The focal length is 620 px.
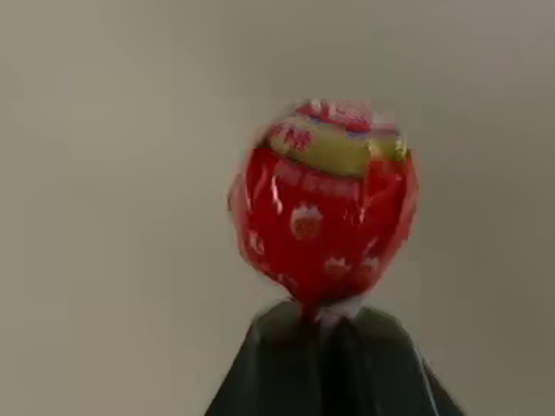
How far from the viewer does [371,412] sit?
6.6 cm

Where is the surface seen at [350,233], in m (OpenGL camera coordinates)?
(0.009, -0.003, -0.078)

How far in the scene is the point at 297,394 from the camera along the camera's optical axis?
68 millimetres

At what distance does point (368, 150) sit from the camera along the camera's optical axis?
3.19 inches

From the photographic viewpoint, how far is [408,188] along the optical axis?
0.083 meters

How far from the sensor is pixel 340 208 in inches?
3.08

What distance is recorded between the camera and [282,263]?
82 mm

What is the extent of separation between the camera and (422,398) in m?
0.069

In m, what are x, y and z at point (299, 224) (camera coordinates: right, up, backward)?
(0.003, -0.002, -0.080)

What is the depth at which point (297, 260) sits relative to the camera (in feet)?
0.264

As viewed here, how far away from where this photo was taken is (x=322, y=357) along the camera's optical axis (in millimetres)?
81

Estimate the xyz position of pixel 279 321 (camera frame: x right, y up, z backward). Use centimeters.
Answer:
(0.0, -1.5, -8.1)

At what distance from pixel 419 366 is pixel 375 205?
2.1 centimetres
